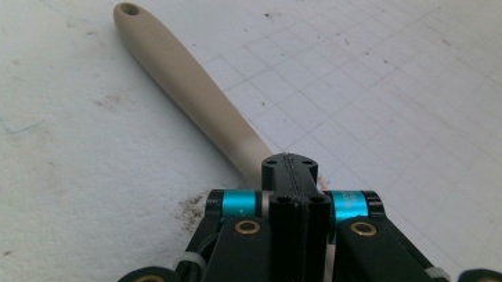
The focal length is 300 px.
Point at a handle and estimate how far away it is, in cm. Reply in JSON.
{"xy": [192, 89], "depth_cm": 13.8}
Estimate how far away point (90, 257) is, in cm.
10.5
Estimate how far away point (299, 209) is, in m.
0.074
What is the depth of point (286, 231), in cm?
7.5
